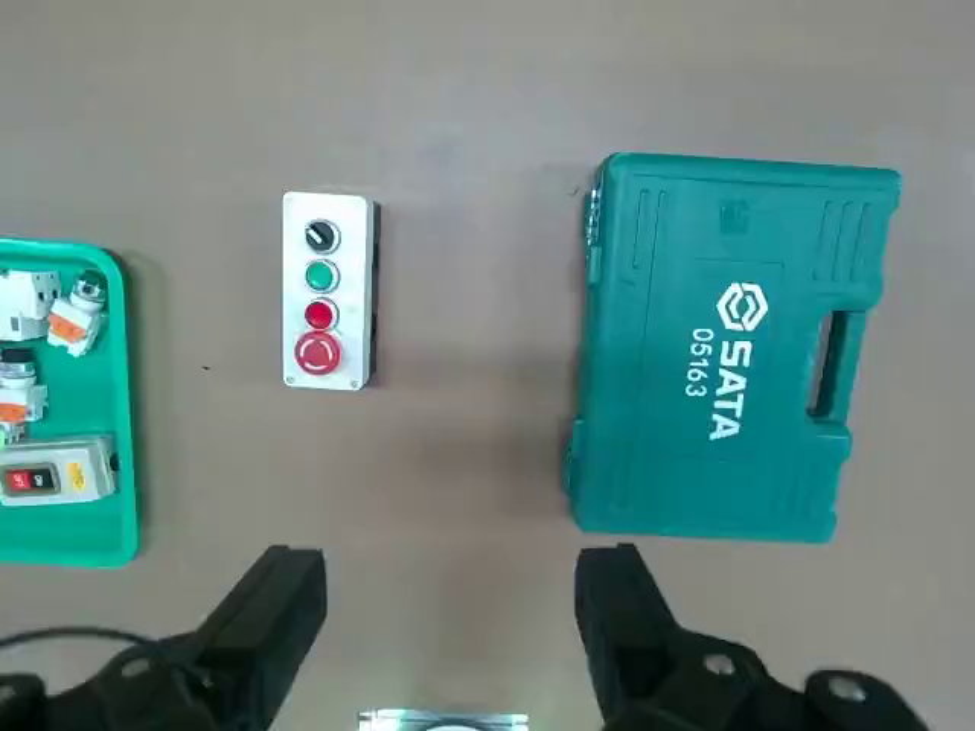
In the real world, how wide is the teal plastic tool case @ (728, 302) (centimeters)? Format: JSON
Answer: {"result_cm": 25.4}
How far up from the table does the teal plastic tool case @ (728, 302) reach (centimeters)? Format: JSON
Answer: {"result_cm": 7.4}
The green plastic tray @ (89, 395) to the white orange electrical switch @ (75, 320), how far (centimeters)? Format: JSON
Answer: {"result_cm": 8.5}
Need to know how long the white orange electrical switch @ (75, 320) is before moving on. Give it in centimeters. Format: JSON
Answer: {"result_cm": 7.9}
